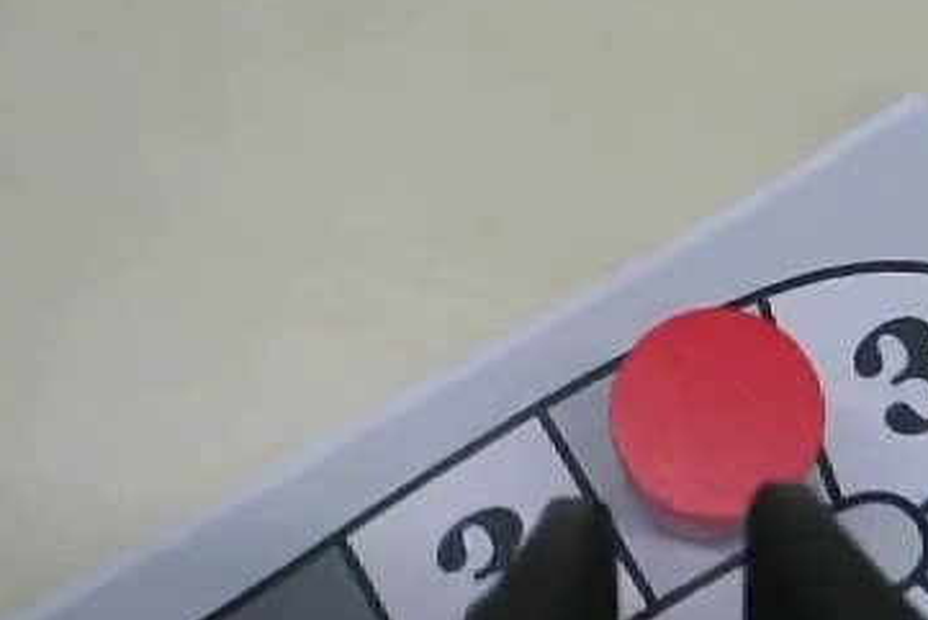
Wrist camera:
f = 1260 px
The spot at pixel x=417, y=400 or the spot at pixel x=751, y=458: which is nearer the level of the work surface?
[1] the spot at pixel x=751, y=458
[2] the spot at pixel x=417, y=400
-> 2
